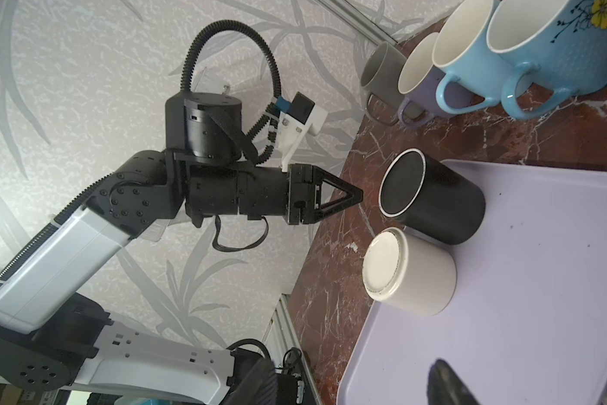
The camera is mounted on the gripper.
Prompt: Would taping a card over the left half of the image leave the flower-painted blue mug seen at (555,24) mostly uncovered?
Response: yes

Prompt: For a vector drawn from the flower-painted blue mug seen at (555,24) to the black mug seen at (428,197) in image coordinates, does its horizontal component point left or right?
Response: left

